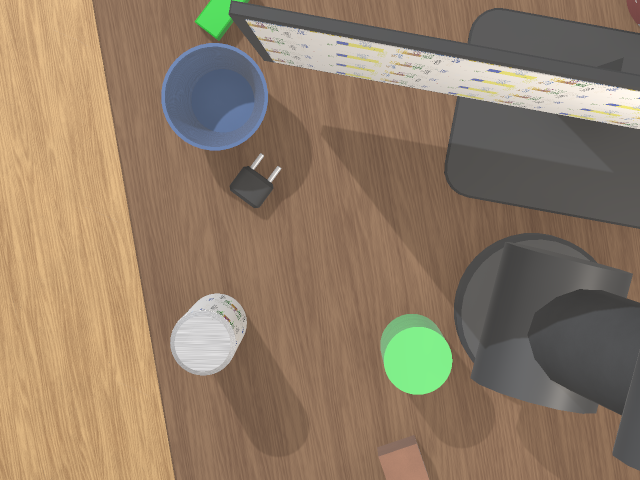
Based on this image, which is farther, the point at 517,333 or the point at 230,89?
the point at 230,89

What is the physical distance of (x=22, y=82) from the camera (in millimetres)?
2047

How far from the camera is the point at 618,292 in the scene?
1.010 meters

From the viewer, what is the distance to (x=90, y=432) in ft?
6.832

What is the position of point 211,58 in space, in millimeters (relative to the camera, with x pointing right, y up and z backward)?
(-93, 156, -1105)

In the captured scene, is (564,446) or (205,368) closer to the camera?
(205,368)

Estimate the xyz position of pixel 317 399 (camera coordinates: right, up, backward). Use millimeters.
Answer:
(-2, -145, -1168)

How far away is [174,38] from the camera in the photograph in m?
1.148

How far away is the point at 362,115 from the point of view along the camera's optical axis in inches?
45.30

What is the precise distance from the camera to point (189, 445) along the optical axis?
1.172 m

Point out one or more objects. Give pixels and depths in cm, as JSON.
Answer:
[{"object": "charger", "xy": [253, 184], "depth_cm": 113.3}, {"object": "cup", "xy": [214, 96], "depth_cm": 114.7}]

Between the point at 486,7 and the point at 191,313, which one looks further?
the point at 486,7

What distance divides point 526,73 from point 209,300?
0.456 metres

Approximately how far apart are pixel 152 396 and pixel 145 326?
114mm

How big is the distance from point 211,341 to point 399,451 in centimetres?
21.6

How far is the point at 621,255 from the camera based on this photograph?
1156 mm

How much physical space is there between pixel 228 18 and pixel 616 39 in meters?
0.342

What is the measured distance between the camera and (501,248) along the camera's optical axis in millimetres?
1122
